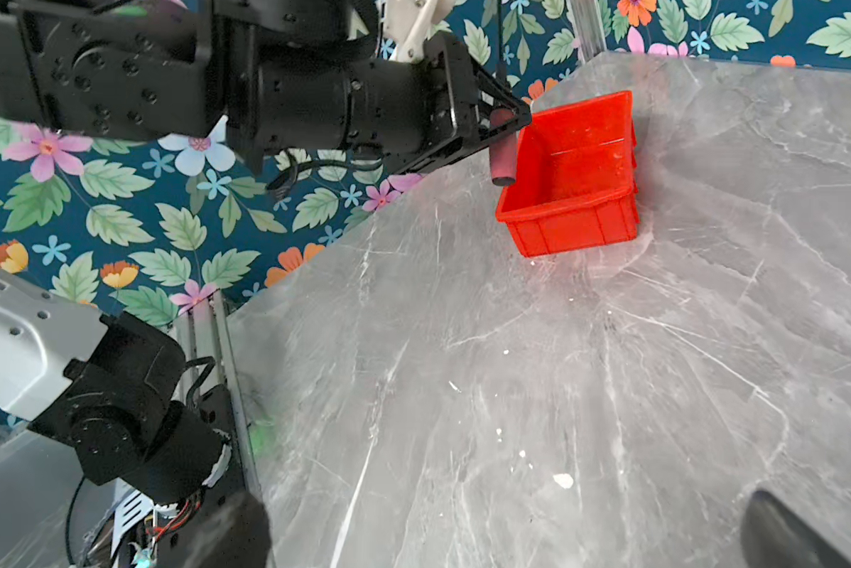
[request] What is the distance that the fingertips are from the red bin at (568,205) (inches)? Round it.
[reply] About 14 inches
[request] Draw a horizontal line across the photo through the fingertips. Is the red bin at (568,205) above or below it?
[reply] Above
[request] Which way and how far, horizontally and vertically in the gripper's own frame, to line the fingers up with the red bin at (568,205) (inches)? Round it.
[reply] 3 inches right, 3 inches down
